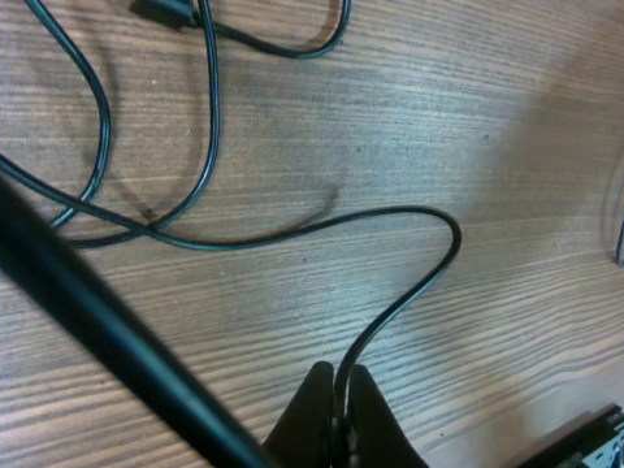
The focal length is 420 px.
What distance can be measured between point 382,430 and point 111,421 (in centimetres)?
16.8

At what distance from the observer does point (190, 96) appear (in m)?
0.16

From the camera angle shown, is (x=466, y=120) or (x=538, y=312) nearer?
(x=466, y=120)

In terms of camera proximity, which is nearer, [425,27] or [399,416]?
[425,27]

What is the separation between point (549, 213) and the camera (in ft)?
0.96

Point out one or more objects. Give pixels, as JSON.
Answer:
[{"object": "thick black arm cable", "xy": [72, 299]}]

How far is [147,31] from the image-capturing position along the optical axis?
150mm

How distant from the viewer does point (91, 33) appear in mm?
143

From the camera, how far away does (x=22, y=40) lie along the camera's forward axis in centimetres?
13.6

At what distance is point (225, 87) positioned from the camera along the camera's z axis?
167 millimetres

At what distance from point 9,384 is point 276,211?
121mm

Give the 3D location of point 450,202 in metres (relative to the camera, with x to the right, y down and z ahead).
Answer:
(0.082, -0.019, 0.243)

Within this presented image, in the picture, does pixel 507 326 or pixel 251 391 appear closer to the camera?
pixel 251 391

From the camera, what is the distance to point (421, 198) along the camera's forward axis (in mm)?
232

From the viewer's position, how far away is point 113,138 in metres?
0.15

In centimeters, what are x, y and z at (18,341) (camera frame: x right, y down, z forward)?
(-10.7, 4.0, 16.3)

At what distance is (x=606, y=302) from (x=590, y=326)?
0.03 m

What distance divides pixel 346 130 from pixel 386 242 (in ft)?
0.22
